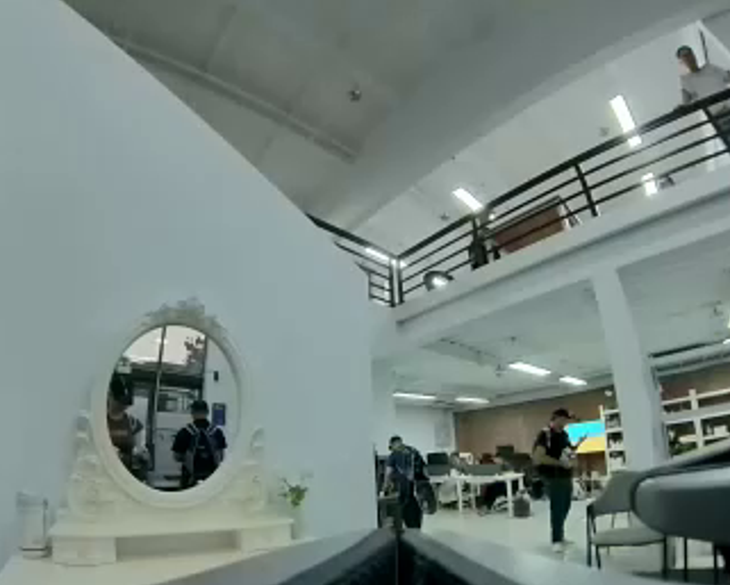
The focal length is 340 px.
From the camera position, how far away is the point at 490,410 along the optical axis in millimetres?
5427

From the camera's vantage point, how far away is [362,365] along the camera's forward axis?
164.7cm

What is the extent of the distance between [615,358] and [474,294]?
156.5 centimetres

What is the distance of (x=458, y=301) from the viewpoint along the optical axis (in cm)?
358.6

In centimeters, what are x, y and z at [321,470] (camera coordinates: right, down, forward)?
(-18.4, 71.2, 125.5)

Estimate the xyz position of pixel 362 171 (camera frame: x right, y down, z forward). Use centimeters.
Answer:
(-4.8, -203.7, 574.7)

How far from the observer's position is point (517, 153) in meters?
4.830

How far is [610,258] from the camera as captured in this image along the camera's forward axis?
7.857 ft

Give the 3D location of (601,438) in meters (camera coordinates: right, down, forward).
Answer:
(4.257, 2.483, 4.925)

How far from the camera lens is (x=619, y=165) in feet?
9.574

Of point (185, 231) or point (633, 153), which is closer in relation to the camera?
point (185, 231)

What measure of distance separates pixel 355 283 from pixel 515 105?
3.537m

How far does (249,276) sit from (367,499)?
1.105 metres

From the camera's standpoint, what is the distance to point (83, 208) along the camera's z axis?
1.051 meters

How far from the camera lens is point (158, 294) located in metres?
1.125

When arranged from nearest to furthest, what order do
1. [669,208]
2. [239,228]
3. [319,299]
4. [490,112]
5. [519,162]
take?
[239,228] → [319,299] → [669,208] → [490,112] → [519,162]

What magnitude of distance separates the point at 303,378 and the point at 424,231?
5.387 metres

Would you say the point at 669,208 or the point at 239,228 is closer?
the point at 239,228

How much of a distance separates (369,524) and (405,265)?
361.9cm

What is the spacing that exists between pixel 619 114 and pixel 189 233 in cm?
560.2

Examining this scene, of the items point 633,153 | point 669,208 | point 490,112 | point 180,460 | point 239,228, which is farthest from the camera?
point 490,112

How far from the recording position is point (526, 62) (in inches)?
140.58

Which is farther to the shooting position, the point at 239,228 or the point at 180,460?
the point at 239,228
